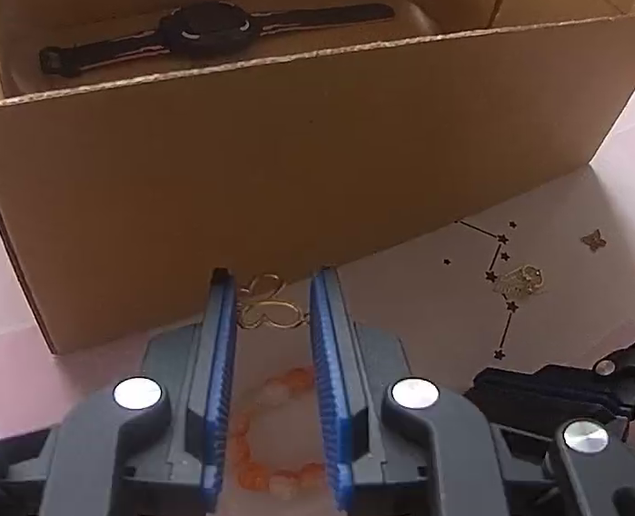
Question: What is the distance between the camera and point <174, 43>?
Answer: From where the picture was taken, point <174, 43> is about 296mm away.

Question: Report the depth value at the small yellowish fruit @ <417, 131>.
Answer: I can't find the small yellowish fruit in this picture.

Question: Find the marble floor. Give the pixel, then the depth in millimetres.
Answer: I'd need a view that shows the marble floor, and this one doesn't.

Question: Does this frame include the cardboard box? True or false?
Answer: true

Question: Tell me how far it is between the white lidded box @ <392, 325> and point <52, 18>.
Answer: This photo doesn't show any white lidded box.

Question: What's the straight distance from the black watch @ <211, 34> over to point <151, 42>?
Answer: As the crow flies, the black watch @ <211, 34> to point <151, 42> is 37mm.

